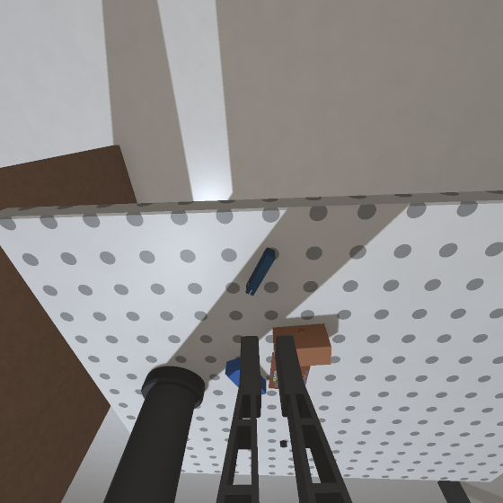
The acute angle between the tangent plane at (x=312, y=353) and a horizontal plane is 0°.
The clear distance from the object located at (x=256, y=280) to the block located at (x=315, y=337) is 67 millimetres.
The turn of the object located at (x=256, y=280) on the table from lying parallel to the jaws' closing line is 66°.
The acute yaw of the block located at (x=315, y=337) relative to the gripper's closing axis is 9°.
